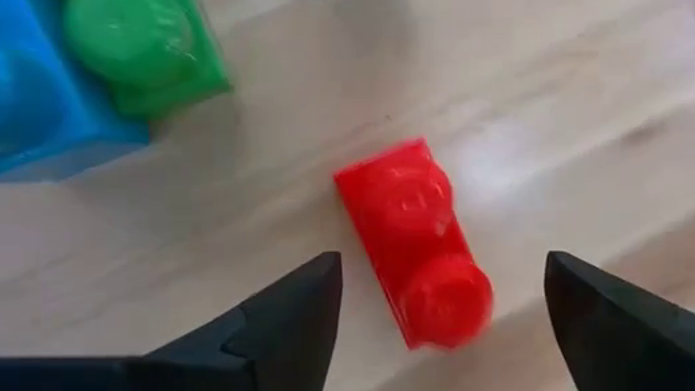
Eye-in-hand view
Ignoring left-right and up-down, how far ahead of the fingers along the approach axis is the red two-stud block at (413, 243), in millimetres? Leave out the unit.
13

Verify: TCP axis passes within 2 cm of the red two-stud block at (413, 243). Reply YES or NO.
YES

